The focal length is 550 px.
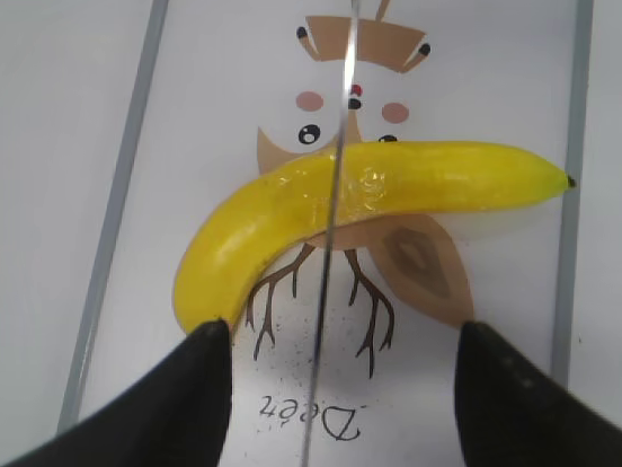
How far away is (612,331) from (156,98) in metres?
0.244

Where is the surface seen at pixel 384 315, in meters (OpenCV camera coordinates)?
(0.034, 0.038, 0.254)

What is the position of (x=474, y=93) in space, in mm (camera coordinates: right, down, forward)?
(80, -69, 267)

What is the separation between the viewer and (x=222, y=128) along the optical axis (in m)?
0.271

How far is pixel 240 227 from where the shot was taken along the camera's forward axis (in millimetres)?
229

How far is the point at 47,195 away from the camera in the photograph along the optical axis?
0.276 meters

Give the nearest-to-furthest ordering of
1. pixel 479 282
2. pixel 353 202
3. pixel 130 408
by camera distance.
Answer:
pixel 130 408 → pixel 353 202 → pixel 479 282

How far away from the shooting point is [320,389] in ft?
0.824

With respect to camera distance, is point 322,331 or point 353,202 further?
point 322,331

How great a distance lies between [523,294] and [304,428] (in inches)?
4.57

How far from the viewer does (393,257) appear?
257 mm

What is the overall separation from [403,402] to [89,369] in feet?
0.468

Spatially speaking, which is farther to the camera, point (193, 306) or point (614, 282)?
point (614, 282)

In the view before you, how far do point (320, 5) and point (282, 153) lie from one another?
0.079 m

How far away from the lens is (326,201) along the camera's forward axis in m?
0.230

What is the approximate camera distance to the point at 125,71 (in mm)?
280

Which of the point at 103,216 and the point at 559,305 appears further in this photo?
the point at 103,216

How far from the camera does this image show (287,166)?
234mm

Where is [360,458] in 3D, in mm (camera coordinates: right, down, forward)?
(22, 99, 247)

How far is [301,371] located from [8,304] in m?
0.142

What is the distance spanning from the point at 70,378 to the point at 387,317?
14.6 centimetres

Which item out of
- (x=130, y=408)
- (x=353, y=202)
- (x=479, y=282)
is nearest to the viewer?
(x=130, y=408)

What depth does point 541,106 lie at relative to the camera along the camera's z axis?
26.5cm
